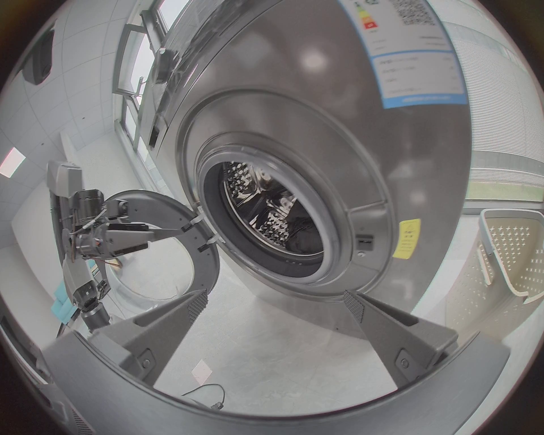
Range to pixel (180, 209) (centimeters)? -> 34.6 centimeters
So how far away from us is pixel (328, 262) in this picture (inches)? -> 8.1 inches
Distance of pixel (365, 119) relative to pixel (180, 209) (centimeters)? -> 40.7 centimeters
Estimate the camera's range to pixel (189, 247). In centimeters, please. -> 37.4 centimeters
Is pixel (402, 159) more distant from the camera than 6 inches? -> No
